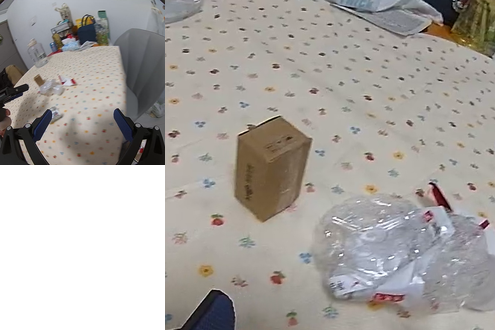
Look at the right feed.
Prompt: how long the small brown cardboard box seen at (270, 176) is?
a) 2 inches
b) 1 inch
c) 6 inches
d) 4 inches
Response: a

